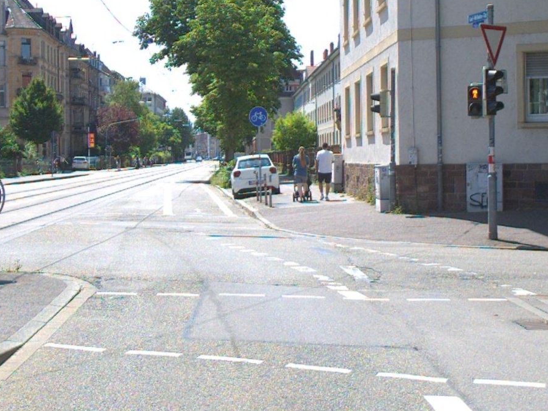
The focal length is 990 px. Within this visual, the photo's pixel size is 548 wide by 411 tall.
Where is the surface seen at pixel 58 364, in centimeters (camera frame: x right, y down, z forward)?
(-161, 113, 740)

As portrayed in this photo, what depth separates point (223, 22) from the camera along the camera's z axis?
51251mm

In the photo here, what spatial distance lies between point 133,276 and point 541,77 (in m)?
13.3

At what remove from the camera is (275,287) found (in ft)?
38.5

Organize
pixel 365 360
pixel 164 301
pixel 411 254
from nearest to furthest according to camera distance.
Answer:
pixel 365 360 < pixel 164 301 < pixel 411 254

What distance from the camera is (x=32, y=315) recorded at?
31.1 ft

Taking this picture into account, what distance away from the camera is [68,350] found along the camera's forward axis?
7.99 metres

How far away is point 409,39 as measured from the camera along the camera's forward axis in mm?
23233

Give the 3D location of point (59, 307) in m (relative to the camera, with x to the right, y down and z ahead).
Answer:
(-2.18, 0.99, 10.00)

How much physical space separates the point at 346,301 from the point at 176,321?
226 centimetres

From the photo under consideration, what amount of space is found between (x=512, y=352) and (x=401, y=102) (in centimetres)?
1559

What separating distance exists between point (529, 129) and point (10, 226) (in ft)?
38.8

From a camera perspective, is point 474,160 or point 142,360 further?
point 474,160

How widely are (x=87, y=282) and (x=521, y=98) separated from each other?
44.8 ft

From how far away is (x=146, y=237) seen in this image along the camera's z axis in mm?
18605

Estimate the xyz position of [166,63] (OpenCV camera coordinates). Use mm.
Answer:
(-7195, -8998, 65302)

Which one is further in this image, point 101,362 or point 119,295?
point 119,295

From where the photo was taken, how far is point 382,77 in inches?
1022

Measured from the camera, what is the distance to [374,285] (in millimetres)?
12252

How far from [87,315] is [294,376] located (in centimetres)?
315

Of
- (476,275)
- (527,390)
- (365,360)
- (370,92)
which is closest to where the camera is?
(527,390)

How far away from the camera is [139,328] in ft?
29.2

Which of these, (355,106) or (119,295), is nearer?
(119,295)
